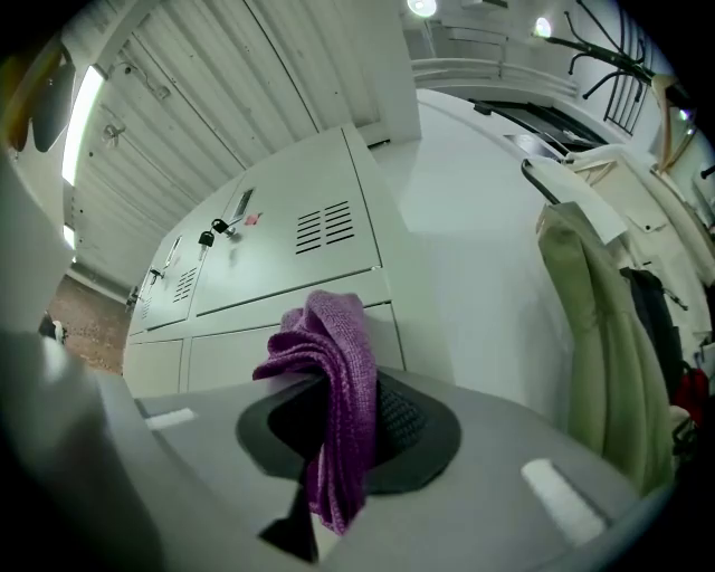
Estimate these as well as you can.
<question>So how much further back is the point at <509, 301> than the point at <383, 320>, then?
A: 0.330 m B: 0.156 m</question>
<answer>A</answer>
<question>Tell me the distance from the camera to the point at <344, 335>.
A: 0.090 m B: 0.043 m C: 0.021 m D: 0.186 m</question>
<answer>A</answer>
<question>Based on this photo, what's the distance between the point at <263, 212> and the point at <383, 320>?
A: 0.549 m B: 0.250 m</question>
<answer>B</answer>
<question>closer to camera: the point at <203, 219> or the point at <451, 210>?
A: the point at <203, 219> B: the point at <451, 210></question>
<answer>A</answer>
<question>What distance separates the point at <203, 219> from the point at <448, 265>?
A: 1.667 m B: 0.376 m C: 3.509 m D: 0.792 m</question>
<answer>D</answer>
